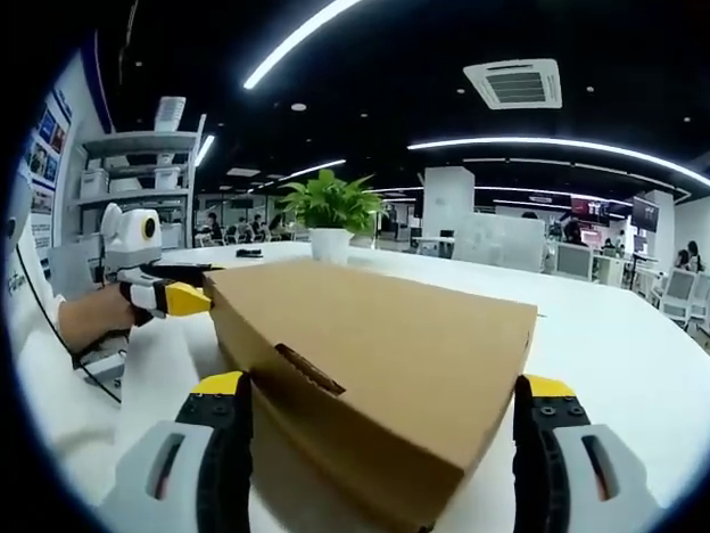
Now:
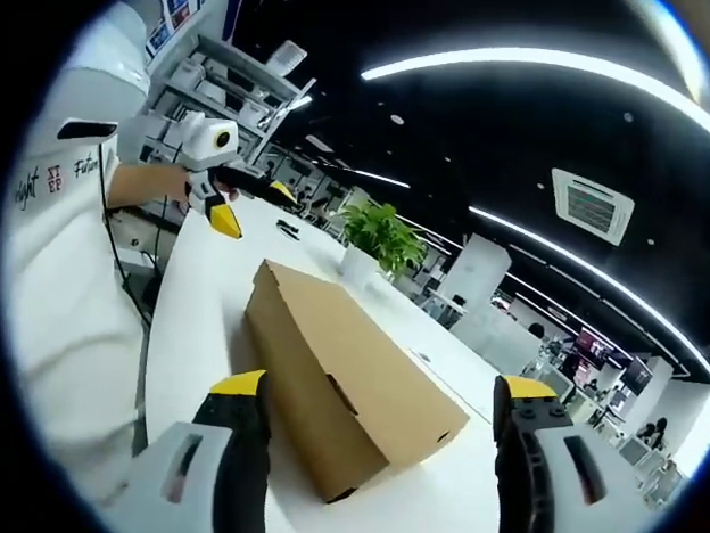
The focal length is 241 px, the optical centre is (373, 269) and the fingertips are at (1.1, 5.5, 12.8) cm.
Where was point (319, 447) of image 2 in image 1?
[357, 484]
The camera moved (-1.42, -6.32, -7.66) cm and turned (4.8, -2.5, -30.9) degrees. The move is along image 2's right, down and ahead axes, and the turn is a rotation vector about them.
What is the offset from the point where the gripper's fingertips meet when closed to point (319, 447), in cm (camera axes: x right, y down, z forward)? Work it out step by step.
Match in image 1: (357, 484)
Lens distortion: too large to triangulate
Estimated depth ≈ 15.2 cm
Right of the camera ≈ -4.4 cm
Down from the camera ≈ 14.4 cm
From the fingertips = (right, down, depth) − fingertips = (-4.4, 14.4, 15.2) − (1.1, 5.5, 12.8) = (-5.5, 8.9, 2.4) cm
If I closed now, would that point be between the fingertips? no
